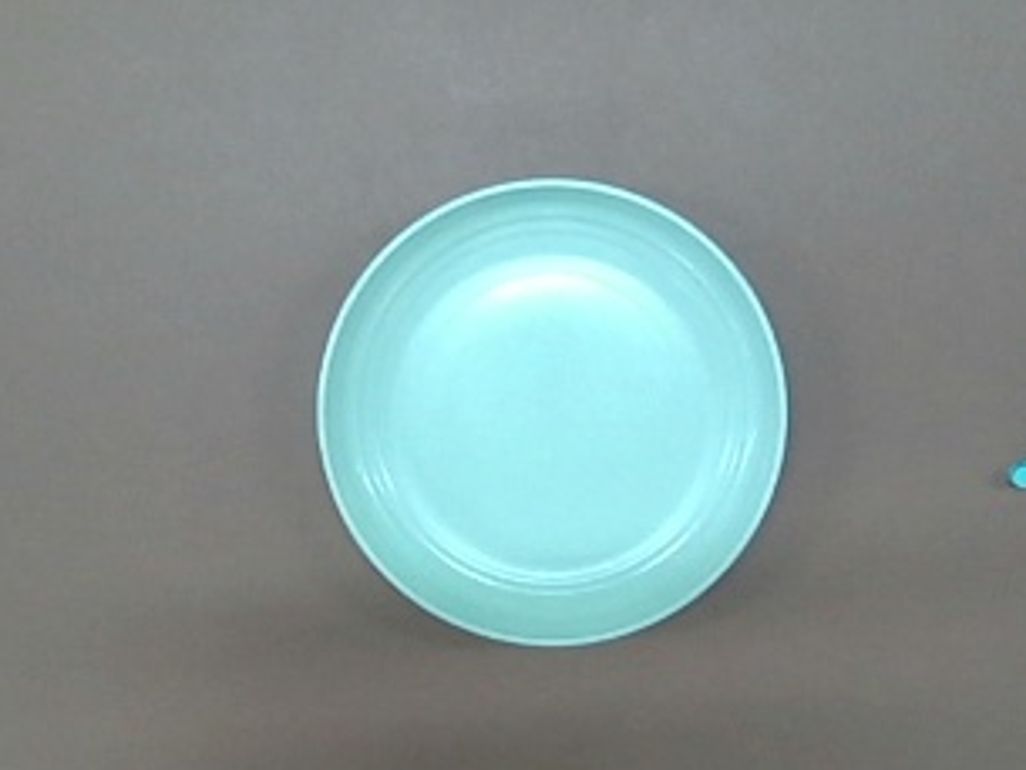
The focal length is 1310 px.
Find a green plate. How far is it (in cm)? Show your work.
Pixel: (550, 371)
Edges: (387, 247), (715, 576)
Apparent span = √((715 - 387)² + (576 - 247)²) = 465 px
True span ≈ 19.6 cm
Distance from the camera = focal length × true span / apparent span = 1310 × 19.6 / 465 = 55.2 cm
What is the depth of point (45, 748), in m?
0.607
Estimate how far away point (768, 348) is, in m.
0.538
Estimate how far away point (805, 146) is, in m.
0.554
